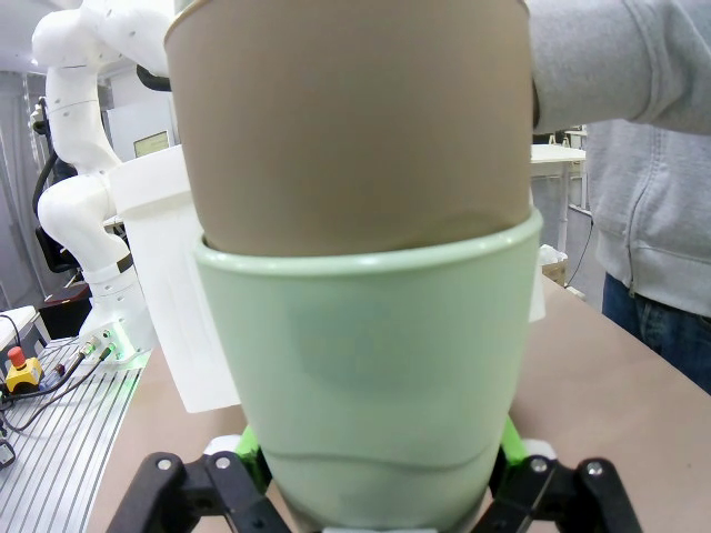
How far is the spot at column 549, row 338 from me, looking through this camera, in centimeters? 42.6 centimeters
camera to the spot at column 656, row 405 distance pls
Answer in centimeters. 28.9 centimeters
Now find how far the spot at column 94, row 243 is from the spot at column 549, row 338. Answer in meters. 0.778 meters
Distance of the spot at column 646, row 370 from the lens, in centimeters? 33.7 centimeters
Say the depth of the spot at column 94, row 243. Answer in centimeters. 65.5 centimeters
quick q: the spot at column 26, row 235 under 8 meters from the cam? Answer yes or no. yes
